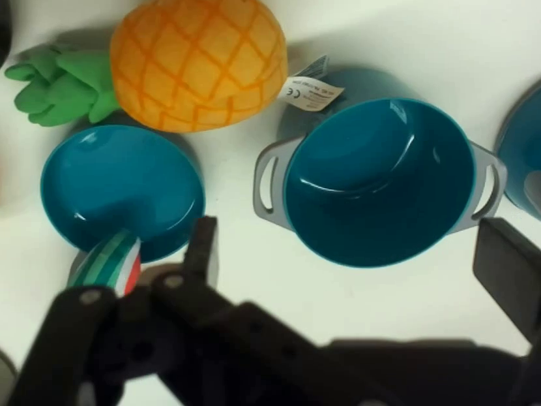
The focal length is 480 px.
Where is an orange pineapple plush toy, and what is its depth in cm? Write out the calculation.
Pixel: (199, 55)
Edges: (111, 68), (285, 47)
Size in pixels = sqrt((285 - 111)^2 + (68 - 47)^2) = 175 px
Actual size: about 9.4 cm
Distance from the camera = focal length * actual size / size in pixels = 480 * 9.4 / 175 = 25.8 cm
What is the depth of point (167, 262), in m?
0.39
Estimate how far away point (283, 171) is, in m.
0.27
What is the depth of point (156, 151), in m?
0.34
